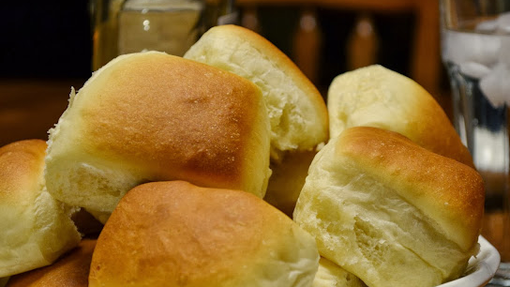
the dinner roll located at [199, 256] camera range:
13.9 inches
